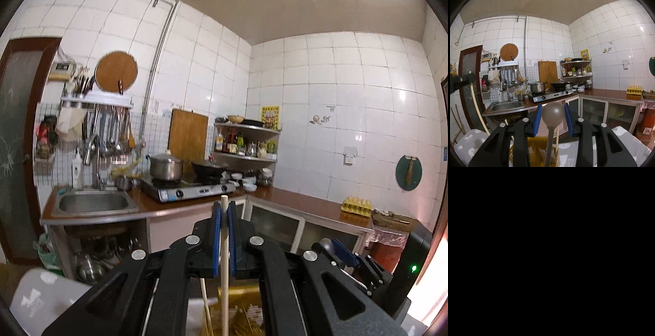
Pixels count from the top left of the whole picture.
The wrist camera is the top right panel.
depth at pixel column 598, row 31: 125.4 centimeters.
range to the grey spoon @ column 553, row 113: 10.2 centimeters.
pixel column 566, row 140 camera depth: 104.3 centimeters.
pixel column 563, row 37 depth from viewpoint: 191.0 centimeters.
point-to-point distance pixel column 598, row 31–the grey spoon @ column 553, row 113: 196.8 centimeters.
